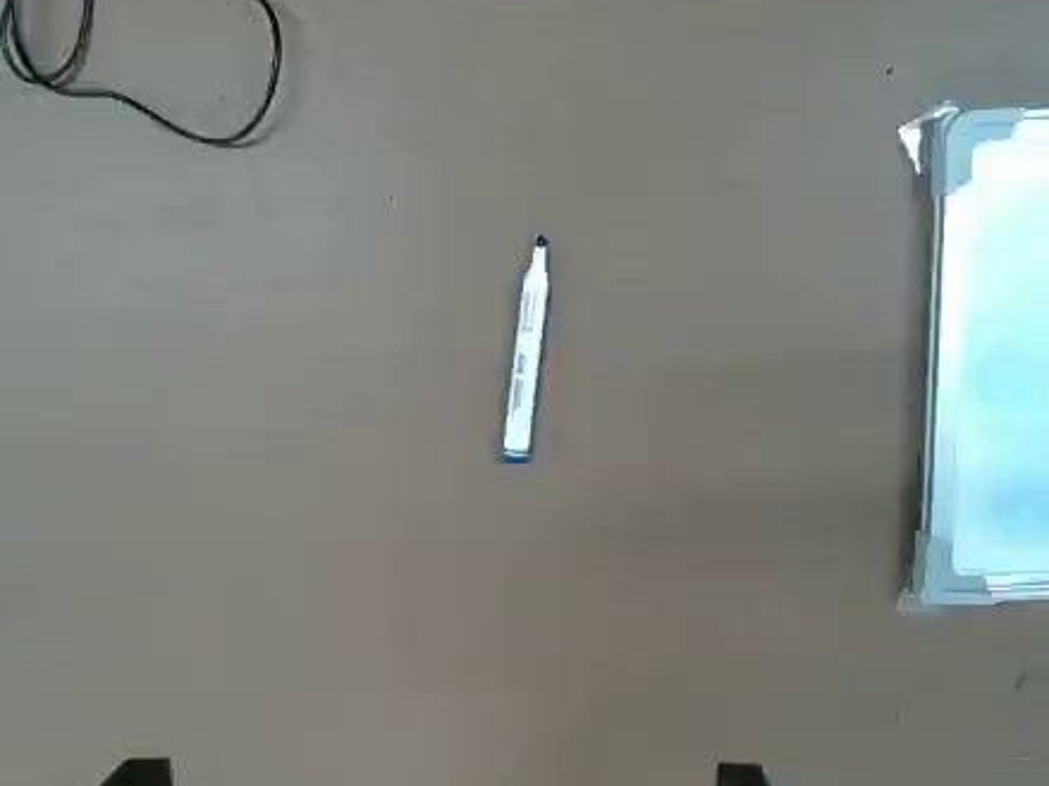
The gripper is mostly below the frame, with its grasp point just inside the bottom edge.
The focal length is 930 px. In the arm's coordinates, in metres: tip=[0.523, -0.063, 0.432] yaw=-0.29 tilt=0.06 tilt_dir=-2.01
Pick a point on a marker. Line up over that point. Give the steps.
Marker: at (534, 285)
Going straight down, the gripper lands at: (503, 429)
Offset right in the picture ≈ 0.020 m
Offset up in the picture ≈ 0.088 m
Picture right, in the arm's axes = (cos(yaw), sin(yaw)) = (cos(-0.29), sin(-0.29)) = (0.958, -0.286)
Picture up, in the arm's axes = (-sin(yaw), cos(yaw)) = (0.286, 0.958)
Move = offset right × picture right + offset up × picture up = 0.020 × (0.958, -0.286) + 0.088 × (0.286, 0.958) = (0.044, 0.079) m
Target = tip + move = (0.523, -0.063) + (0.044, 0.079) = (0.567, 0.016) m
Length of the move = √(0.044² + 0.079²) = 0.090 m
Already lined up (within 0.02 m)? 0.090 ≥ 0.02, so no
